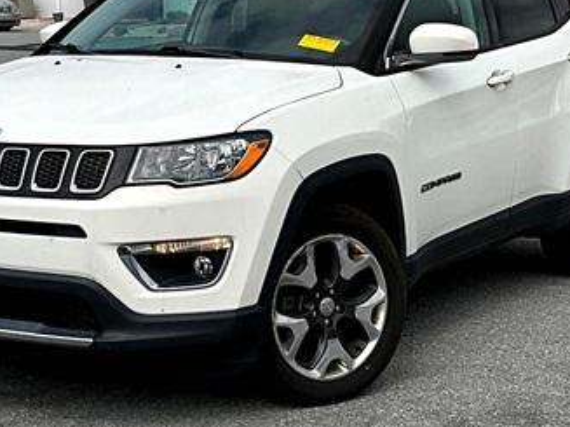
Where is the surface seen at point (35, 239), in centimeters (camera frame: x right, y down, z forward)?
(-82, 9, 444)

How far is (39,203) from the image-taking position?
14.5 feet

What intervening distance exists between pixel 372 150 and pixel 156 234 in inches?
42.2

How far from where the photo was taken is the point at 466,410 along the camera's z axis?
4.98 metres

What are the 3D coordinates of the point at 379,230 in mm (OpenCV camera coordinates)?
(353, 65, 5125)

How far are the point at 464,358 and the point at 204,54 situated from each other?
1.65 m

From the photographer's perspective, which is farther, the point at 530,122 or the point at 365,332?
the point at 530,122

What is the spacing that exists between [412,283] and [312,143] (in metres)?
0.99

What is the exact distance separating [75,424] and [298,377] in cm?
81

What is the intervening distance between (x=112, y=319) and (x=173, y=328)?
204 millimetres

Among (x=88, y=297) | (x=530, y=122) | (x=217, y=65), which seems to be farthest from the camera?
(x=530, y=122)

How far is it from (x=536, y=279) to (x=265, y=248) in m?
2.92

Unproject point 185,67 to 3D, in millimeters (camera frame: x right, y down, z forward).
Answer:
(-388, -572, 5286)

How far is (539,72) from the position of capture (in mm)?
6494

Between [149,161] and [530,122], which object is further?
[530,122]

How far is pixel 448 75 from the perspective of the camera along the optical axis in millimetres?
5737

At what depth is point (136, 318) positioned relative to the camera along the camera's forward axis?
447 cm

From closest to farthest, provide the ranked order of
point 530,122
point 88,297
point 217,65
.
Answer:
point 88,297 < point 217,65 < point 530,122

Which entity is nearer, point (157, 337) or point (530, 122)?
point (157, 337)

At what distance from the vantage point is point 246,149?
4.58 m

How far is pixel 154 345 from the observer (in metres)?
4.49

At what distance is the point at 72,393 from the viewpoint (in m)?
5.14

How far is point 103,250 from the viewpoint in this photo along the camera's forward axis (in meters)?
4.41
